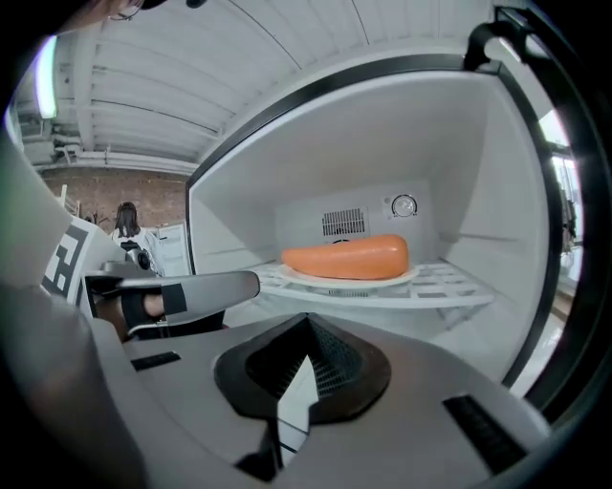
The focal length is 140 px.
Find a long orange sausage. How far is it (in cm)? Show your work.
Location: (345, 257)
Edges: (345, 242), (345, 278)
Size in the image = 278 - 242 = 36 px
True size: about 4.1 cm
Distance from the camera = focal length * true size / size in the image = 140 * 4.1 / 36 = 15.9 cm
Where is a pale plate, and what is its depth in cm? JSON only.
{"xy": [352, 283], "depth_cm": 14.8}
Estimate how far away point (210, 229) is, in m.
0.224
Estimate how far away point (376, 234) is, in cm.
25.8
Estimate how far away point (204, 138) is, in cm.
174.6
